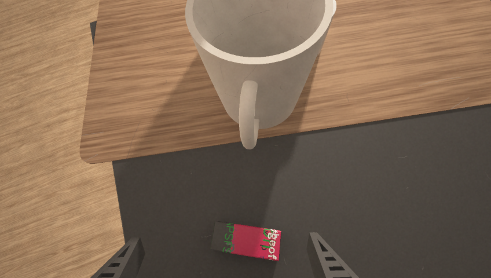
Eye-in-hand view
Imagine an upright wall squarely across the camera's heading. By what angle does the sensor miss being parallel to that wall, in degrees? Approximately 69 degrees.
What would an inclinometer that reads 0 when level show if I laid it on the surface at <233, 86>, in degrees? Approximately 87 degrees.
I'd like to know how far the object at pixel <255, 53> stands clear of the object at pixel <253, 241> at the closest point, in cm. Approximately 6.4 centimetres.
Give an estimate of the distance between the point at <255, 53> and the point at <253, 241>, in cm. Approximately 18.2 centimetres.
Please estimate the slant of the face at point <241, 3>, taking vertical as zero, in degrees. Approximately 3 degrees.
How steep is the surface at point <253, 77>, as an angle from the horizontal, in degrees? Approximately 89 degrees.
